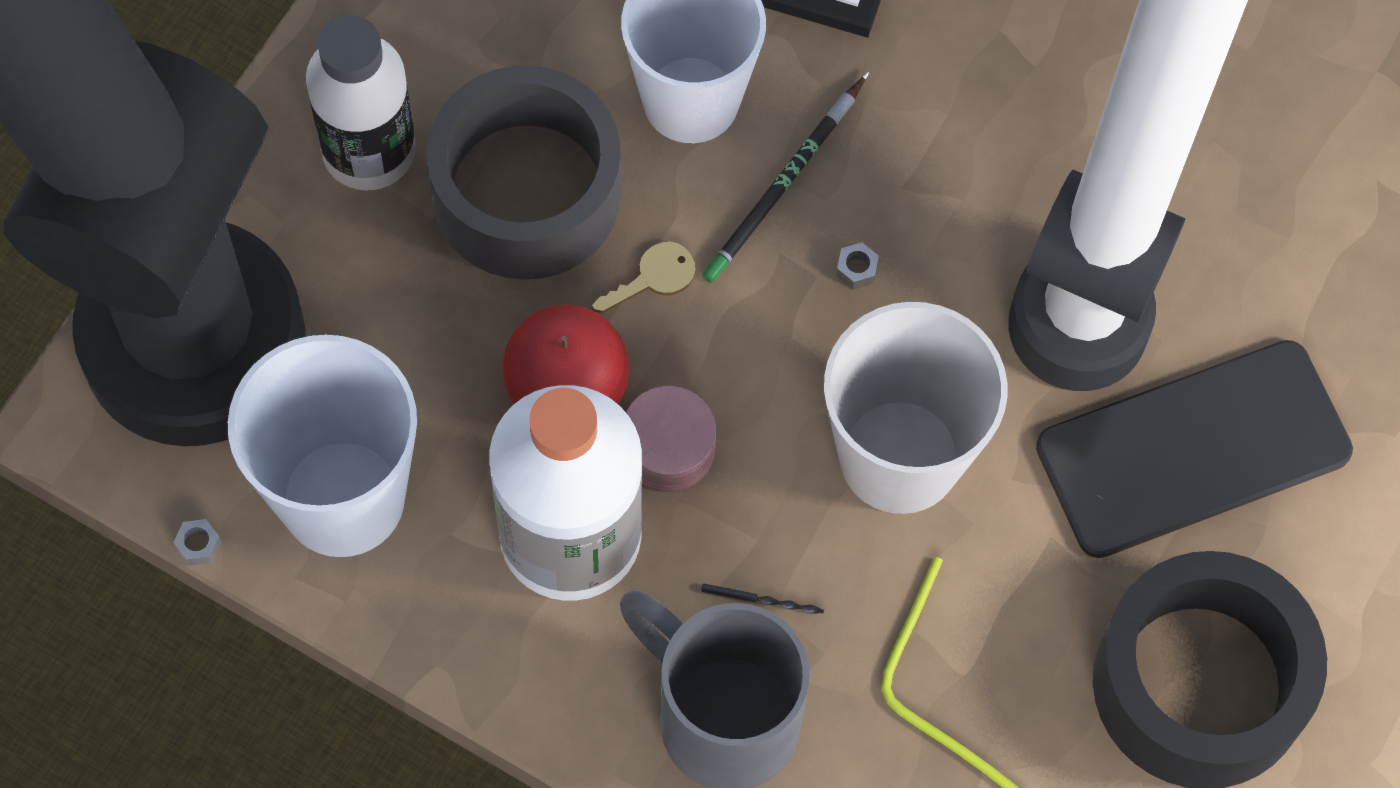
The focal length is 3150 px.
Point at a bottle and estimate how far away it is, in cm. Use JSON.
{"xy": [567, 491], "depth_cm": 141.4}
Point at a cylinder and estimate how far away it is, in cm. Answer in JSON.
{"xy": [673, 437], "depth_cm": 153.0}
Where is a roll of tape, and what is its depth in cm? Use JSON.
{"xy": [514, 108], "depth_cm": 159.9}
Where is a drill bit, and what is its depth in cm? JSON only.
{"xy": [754, 597], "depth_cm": 152.5}
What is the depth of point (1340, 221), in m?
1.607
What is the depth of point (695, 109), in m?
1.565
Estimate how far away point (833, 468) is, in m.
1.554
